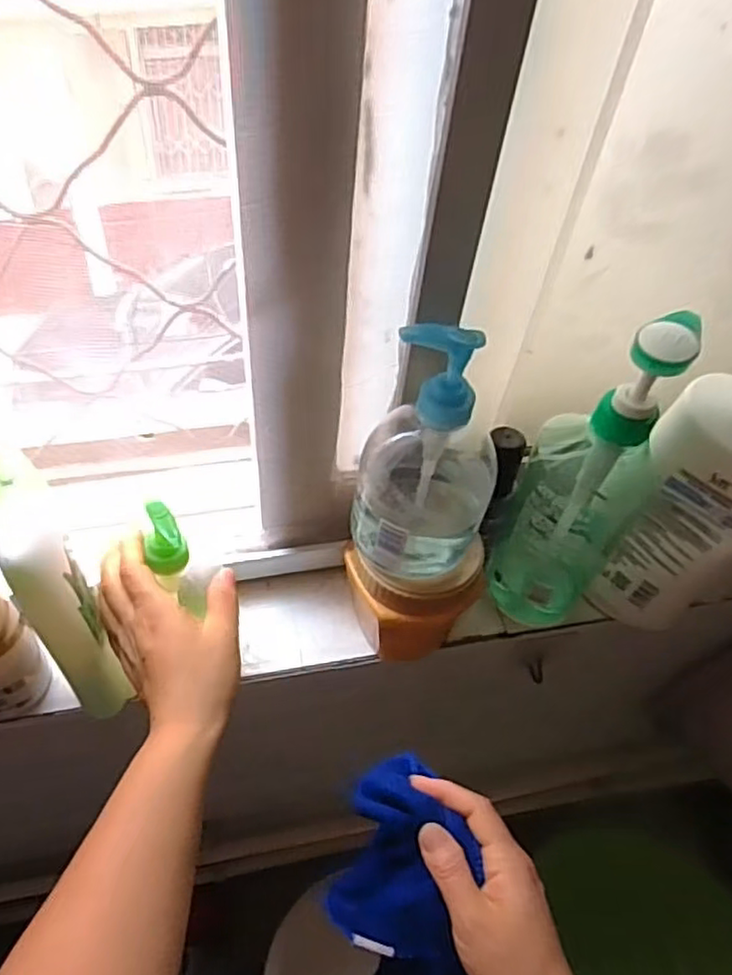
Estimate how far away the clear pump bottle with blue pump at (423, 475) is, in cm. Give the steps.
Edge pixels: (463, 327), (397, 592)
Physical size ≈ 16.8 cm
Size in the image = √((463 − 397)² + (592 − 327)²) = 273 px
Focal length ≈ 660 px
Depth = focal length × physical size ÷ size in the image = 660 × 16.8 ÷ 273 = 40.6 cm
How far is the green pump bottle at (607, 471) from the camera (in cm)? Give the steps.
Edge pixels: (680, 311), (508, 625)
Physical size ≈ 25.3 cm
Size in the image = √((680 − 508)² + (625 − 311)²) = 358 px
Depth = focal length × physical size ÷ size in the image = 660 × 25.3 ÷ 358 = 46.6 cm
